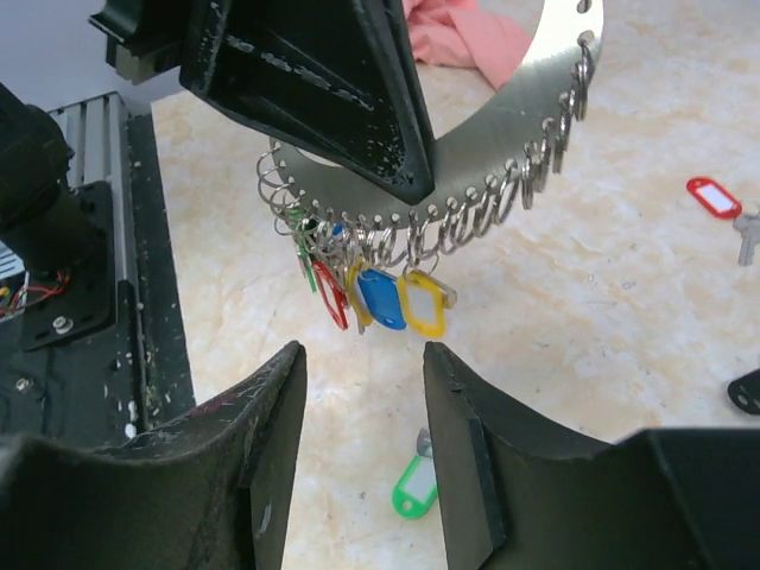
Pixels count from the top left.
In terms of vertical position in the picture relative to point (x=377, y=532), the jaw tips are further up.
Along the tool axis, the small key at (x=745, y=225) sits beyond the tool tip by 0.176 m.
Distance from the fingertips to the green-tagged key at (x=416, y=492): 0.150 m.
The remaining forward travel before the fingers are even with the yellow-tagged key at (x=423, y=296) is 0.047 m.
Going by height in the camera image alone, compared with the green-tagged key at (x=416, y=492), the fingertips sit higher.
